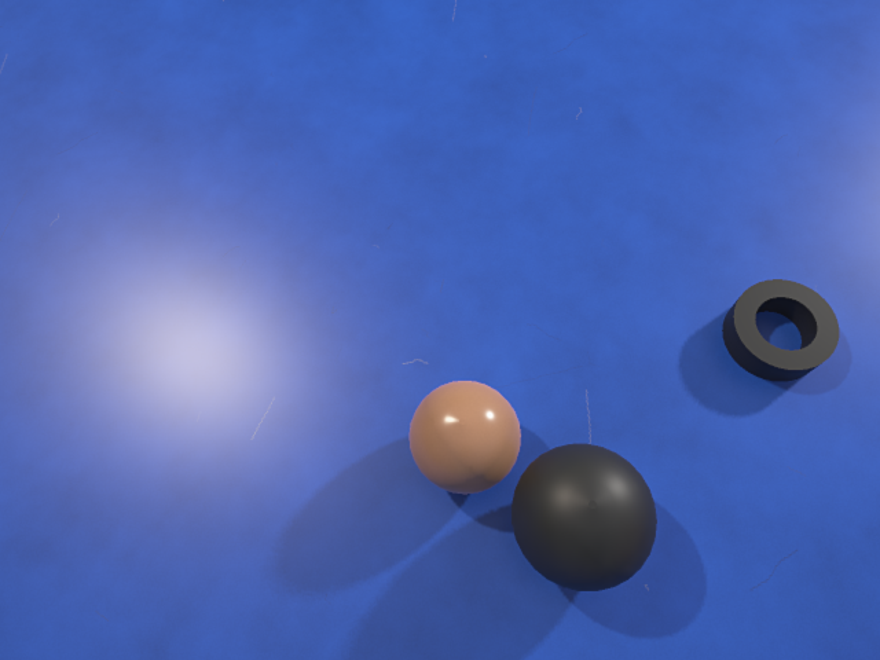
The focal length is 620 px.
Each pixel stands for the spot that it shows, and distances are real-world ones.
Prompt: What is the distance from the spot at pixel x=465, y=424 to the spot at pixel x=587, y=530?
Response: approx. 2.8 in

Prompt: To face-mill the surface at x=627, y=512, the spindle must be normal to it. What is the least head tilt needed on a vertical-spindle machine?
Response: approx. 27°

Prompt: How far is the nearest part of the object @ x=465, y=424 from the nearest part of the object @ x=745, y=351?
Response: approx. 5.2 in

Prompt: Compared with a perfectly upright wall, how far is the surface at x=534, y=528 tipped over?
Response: approx. 39°

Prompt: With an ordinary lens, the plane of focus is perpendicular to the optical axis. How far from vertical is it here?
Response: approx. 66°

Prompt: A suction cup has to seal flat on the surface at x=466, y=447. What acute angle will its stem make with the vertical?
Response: approx. 25°

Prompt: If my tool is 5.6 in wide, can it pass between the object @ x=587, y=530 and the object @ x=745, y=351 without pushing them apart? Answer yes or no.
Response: no

